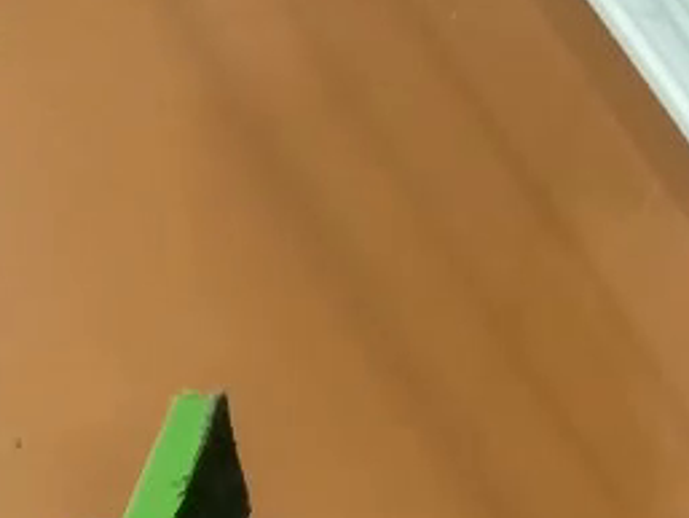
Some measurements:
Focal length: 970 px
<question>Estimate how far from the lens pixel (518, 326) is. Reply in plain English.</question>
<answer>Pixel (518, 326) appears at a camera distance of 29.5 cm.</answer>
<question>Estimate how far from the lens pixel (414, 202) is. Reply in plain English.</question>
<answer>Pixel (414, 202) appears at a camera distance of 30.2 cm.</answer>
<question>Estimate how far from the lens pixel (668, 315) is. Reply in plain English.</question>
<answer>Pixel (668, 315) appears at a camera distance of 28.3 cm.</answer>
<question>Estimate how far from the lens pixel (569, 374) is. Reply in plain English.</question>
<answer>Pixel (569, 374) appears at a camera distance of 29.1 cm.</answer>
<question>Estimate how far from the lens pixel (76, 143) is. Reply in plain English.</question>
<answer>Pixel (76, 143) appears at a camera distance of 33.2 cm.</answer>
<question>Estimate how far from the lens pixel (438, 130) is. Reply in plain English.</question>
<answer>Pixel (438, 130) appears at a camera distance of 30.0 cm.</answer>
